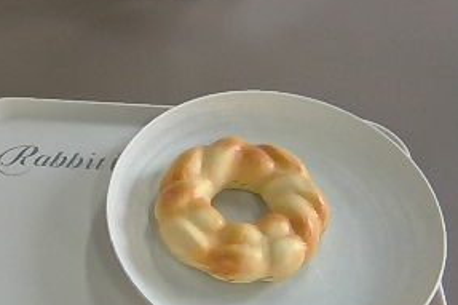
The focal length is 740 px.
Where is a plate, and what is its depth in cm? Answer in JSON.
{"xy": [358, 262], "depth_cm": 44.4}
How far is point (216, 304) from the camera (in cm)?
42.5
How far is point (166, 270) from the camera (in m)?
0.441
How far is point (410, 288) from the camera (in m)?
0.419
